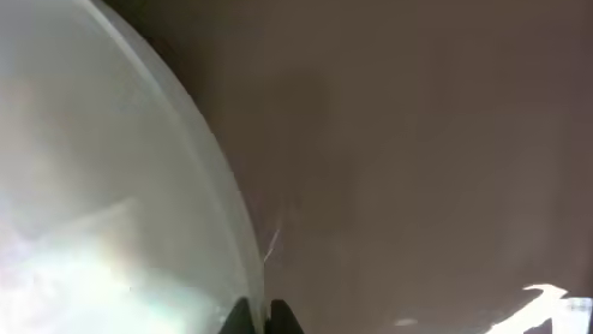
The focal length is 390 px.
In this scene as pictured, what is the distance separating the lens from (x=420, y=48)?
144 millimetres

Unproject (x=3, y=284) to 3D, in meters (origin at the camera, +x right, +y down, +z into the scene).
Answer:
(-0.104, 0.042, 0.128)

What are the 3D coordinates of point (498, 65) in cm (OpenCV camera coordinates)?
(7.1, -3.6, 14.5)

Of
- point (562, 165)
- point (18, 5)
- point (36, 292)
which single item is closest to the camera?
point (18, 5)

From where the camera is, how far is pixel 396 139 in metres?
0.15

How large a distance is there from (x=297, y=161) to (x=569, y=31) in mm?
104

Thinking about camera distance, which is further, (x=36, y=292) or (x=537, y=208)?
(x=537, y=208)

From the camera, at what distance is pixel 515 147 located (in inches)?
5.92

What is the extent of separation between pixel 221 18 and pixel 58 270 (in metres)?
0.10

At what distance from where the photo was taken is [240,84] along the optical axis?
14.6cm

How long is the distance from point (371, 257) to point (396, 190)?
2.9 cm

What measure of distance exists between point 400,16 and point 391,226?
78 mm

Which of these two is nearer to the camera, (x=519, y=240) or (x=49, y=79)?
(x=49, y=79)

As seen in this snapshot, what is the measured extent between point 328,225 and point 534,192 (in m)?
0.08

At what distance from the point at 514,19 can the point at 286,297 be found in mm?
133

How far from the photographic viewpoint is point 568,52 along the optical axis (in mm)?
145

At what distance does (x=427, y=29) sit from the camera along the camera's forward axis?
143 mm

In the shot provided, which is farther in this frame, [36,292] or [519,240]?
[519,240]

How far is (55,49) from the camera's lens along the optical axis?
0.09 m

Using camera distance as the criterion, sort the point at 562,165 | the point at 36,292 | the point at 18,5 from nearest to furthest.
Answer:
the point at 18,5
the point at 36,292
the point at 562,165

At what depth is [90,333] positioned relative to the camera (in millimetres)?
119

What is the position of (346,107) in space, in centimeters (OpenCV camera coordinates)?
(1.8, -2.2, 14.7)

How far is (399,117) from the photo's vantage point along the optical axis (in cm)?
14.8
